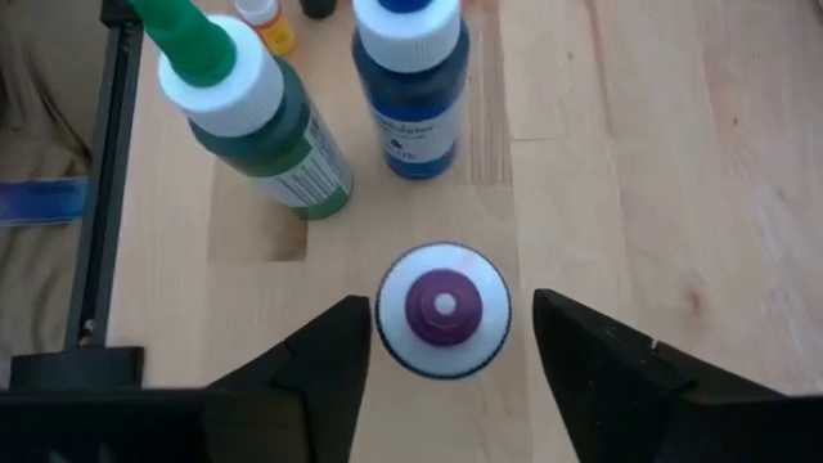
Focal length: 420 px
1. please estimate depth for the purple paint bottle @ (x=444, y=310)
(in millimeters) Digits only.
78
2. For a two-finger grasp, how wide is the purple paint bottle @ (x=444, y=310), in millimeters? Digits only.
28
